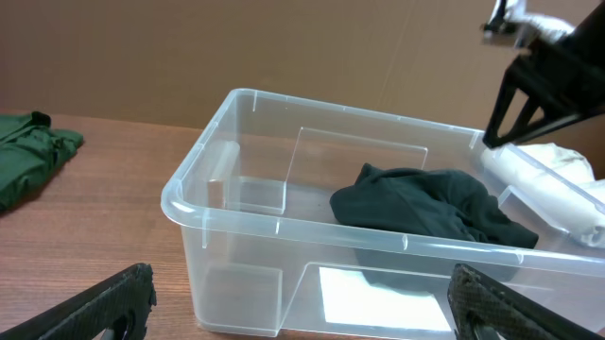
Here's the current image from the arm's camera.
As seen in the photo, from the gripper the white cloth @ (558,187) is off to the right.
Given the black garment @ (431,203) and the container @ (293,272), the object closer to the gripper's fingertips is the container.
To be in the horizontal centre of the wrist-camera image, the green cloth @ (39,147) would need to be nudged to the right.
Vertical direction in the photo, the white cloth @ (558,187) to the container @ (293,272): down.
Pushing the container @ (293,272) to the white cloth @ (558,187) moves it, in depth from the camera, farther
